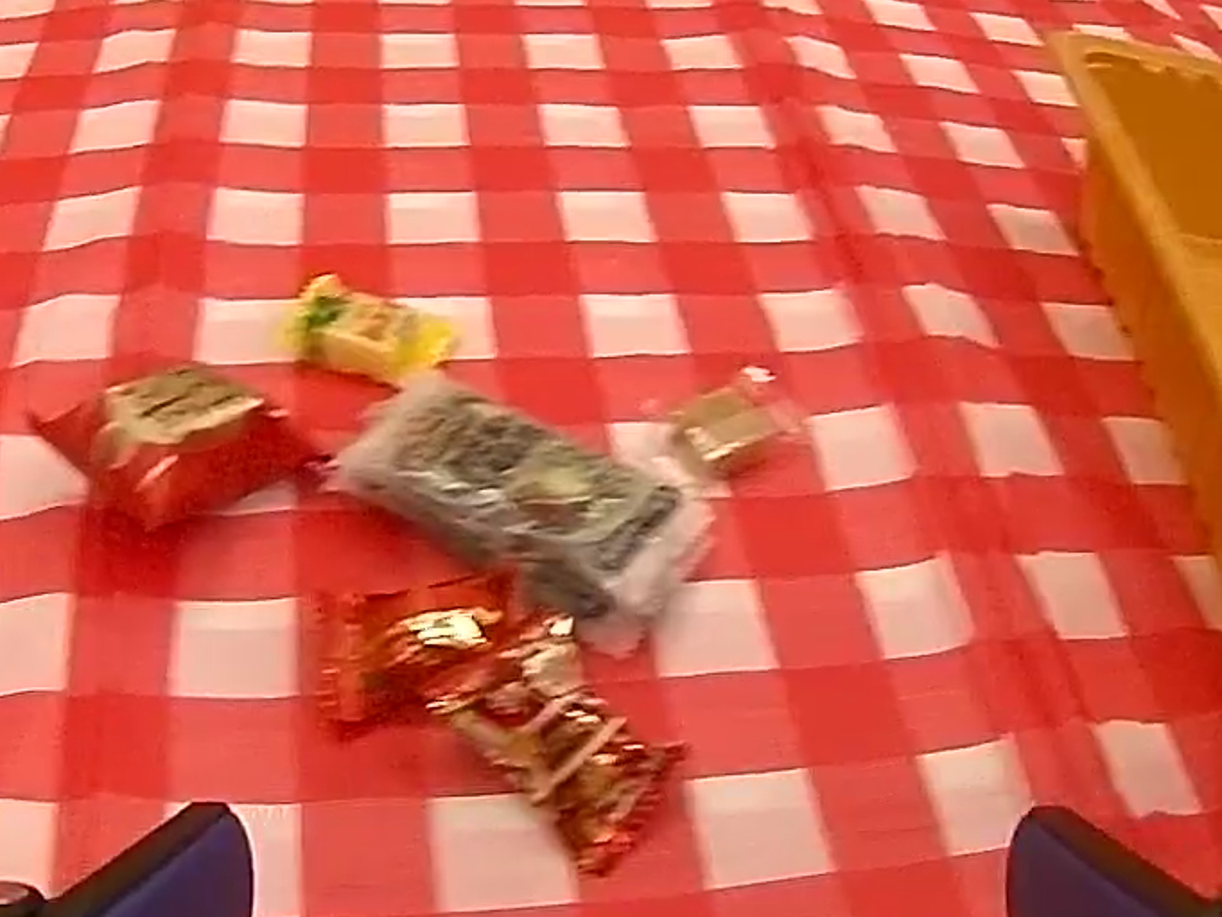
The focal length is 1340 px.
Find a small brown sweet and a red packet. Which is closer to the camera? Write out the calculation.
Small brown sweet: at (724, 433), depth ≈ 35.5 cm
Red packet: at (174, 436), depth ≈ 29.8 cm
Compare the depths: 29.8 < 35.5
Closer: red packet
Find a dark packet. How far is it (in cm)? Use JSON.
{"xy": [524, 501], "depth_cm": 31.6}
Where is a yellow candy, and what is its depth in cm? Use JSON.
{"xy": [368, 325], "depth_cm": 36.4}
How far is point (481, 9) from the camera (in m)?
0.522
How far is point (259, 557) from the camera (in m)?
0.319
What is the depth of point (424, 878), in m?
0.269
